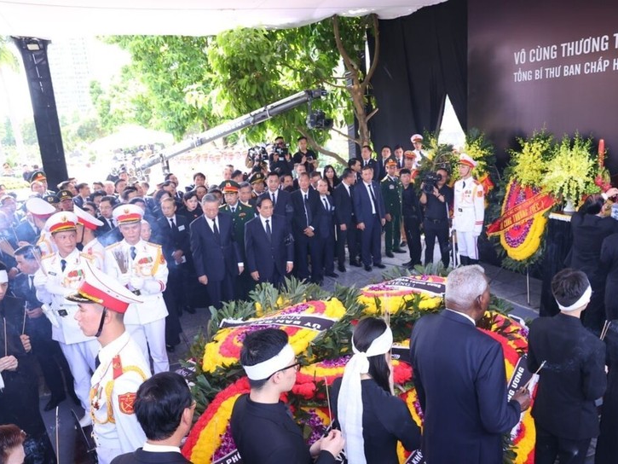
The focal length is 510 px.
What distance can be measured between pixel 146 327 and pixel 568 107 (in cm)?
539

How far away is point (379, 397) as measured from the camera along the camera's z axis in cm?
195

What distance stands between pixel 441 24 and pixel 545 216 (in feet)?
14.0

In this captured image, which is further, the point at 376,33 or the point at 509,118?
the point at 376,33

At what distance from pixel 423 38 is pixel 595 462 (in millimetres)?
7631

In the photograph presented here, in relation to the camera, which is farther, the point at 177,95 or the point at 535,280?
the point at 177,95

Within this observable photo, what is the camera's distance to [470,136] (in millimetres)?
7311

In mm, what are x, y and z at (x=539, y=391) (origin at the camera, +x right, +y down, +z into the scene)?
(1174, 811, 2612)

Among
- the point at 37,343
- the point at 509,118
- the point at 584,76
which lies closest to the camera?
the point at 37,343

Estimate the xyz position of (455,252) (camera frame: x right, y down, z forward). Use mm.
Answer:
(1928, 275, 6730)

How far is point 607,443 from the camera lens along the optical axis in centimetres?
281

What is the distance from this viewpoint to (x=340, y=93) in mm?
10731

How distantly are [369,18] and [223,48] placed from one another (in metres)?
3.01

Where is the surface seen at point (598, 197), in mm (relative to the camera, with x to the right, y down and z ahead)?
(2471, -294, 4370)

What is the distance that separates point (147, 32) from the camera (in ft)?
25.4

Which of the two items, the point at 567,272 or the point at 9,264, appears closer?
the point at 567,272

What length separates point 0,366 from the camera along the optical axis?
9.28 ft

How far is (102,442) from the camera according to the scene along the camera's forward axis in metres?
2.30

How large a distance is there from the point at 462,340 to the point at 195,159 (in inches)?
612

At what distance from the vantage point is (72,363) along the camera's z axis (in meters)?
4.06

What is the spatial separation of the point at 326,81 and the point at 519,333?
25.7 ft

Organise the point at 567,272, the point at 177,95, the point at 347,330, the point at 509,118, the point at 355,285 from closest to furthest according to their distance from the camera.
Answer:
the point at 567,272
the point at 347,330
the point at 355,285
the point at 509,118
the point at 177,95

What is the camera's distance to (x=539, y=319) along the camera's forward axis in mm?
2577
